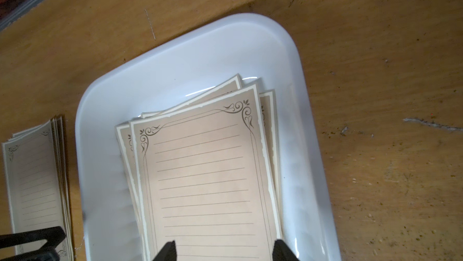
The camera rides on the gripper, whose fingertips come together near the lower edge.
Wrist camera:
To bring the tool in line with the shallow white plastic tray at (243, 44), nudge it right.
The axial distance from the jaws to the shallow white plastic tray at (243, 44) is 0.12 m.
